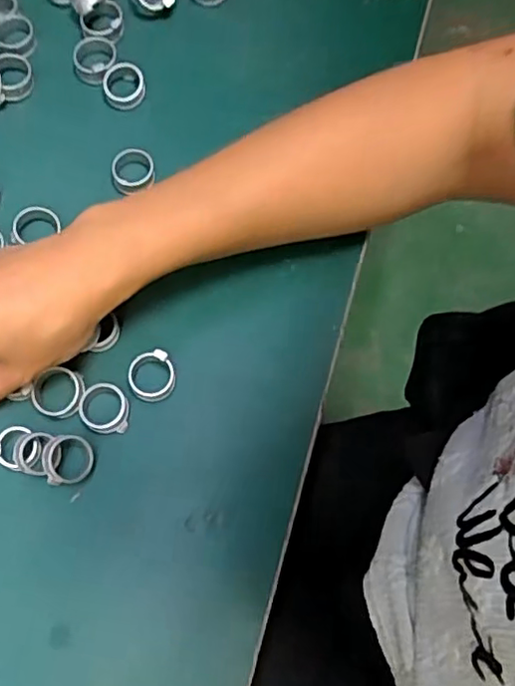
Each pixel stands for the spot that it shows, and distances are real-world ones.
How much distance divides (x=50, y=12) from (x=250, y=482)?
1.112ft

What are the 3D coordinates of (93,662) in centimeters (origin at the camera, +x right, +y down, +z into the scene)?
(-8.2, 15.9, 27.3)

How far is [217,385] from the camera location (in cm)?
33.3

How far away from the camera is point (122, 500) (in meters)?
0.302

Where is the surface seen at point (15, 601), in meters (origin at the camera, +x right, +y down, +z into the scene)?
(-0.122, 0.131, 0.274)

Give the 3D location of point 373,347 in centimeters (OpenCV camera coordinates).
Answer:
(20.8, 1.7, 118.7)

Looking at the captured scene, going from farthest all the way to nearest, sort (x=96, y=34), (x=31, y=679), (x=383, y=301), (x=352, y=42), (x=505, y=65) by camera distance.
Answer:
(x=383, y=301)
(x=352, y=42)
(x=96, y=34)
(x=505, y=65)
(x=31, y=679)

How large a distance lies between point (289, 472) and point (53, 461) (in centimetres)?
12.5

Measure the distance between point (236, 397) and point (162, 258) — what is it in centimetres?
9.2

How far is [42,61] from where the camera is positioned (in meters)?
0.402

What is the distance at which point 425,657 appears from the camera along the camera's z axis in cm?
31.9

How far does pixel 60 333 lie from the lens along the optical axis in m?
0.276

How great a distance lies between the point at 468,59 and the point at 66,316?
0.228 m

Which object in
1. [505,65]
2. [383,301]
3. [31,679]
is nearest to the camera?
[31,679]

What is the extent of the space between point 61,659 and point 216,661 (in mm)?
77

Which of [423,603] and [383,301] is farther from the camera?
[383,301]

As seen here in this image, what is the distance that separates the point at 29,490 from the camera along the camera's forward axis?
296mm

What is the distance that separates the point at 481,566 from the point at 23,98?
0.377 metres

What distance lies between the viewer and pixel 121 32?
411 mm

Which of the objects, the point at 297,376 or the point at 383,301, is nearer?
the point at 297,376

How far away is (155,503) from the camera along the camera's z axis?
1.002ft

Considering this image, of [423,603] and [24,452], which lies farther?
[423,603]

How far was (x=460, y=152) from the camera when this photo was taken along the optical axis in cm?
32.0
